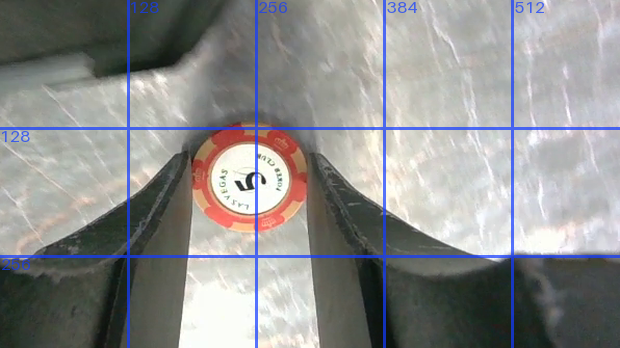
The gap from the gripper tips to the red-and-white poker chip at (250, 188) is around 0.3 in.
